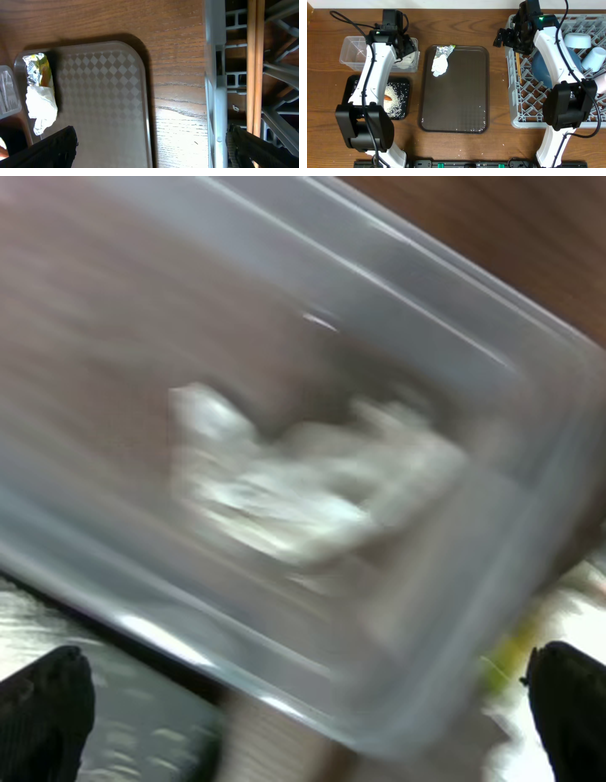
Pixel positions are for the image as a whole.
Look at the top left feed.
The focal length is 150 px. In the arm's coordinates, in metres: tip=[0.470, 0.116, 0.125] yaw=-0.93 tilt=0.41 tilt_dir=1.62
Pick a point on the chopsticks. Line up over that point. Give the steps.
Chopsticks: at (252, 65)
Spot straight below the gripper: (180, 90)
Error right in the image ≈ 0.076 m
Error up in the image ≈ 0.040 m
Image right, in the arm's axes = (cos(yaw), sin(yaw)) = (cos(-0.93), sin(-0.93)) = (0.598, -0.802)
Image up, in the arm's axes = (-sin(yaw), cos(yaw)) = (0.802, 0.598)
Move = error right * image right + error up * image up = 0.076 * (0.598, -0.802) + 0.040 * (0.802, 0.598) = (0.078, -0.037) m
Target = tip + move = (0.470, 0.116) + (0.078, -0.037) = (0.548, 0.079) m
Distance to move = sqrt(0.078^2 + (-0.037)^2) = 0.086 m
Lined up already (within 0.02 m)? 0.086 >= 0.02, so no
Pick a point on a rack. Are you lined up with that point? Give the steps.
Rack: at (215, 93)
Spot straight below the gripper: (180, 90)
Error right in the image ≈ 0.038 m
Error up in the image ≈ 0.026 m
Image right, in the arm's axes = (cos(yaw), sin(yaw)) = (cos(-0.93), sin(-0.93)) = (0.598, -0.802)
Image up, in the arm's axes = (-sin(yaw), cos(yaw)) = (0.802, 0.598)
Move = error right * image right + error up * image up = 0.038 * (0.598, -0.802) + 0.026 * (0.802, 0.598) = (0.044, -0.015) m
Target = tip + move = (0.470, 0.116) + (0.044, -0.015) = (0.514, 0.101) m
Distance to move = sqrt(0.044^2 + (-0.015)^2) = 0.046 m
Lined up (within 0.02 m)? 0.046 >= 0.02, so no
